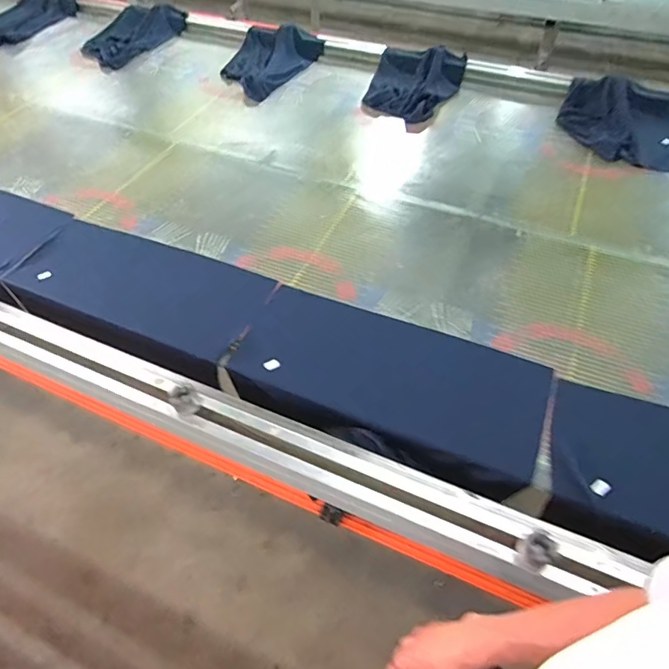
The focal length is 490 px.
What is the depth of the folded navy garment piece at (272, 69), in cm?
145.2
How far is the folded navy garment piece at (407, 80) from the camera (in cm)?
135.0
